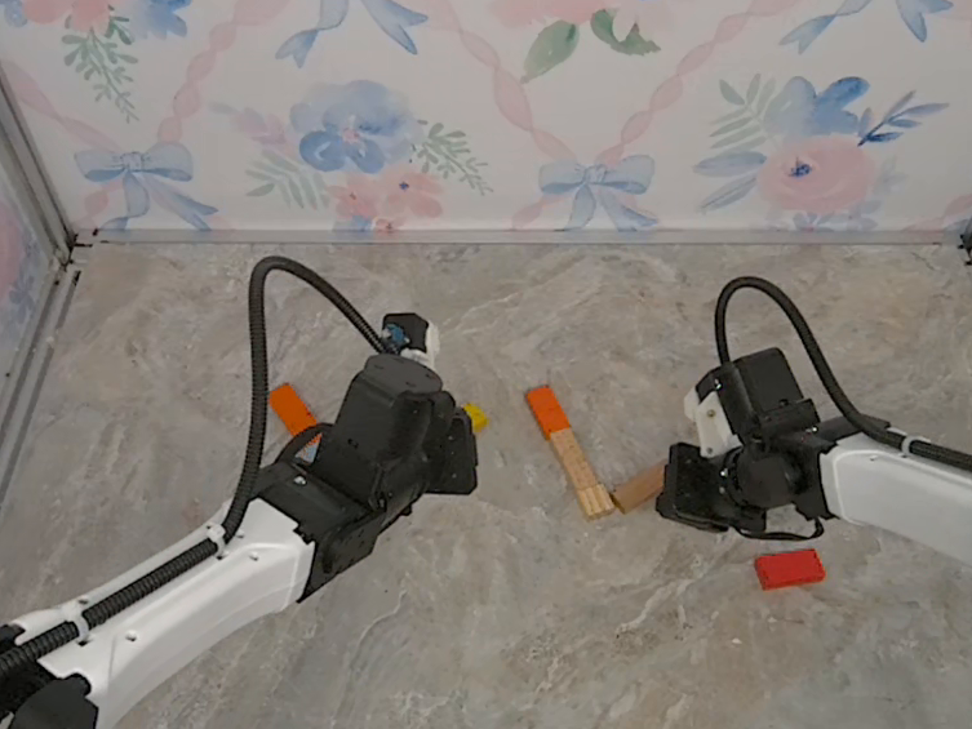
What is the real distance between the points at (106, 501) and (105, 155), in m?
0.431
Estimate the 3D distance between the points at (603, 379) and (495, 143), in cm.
31.3
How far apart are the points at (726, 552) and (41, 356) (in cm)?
80.7
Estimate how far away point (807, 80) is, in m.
1.105
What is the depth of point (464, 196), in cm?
122.5
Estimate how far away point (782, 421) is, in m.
0.775
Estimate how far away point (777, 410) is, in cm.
77.7
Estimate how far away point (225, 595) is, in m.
0.534
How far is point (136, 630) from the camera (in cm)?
48.9
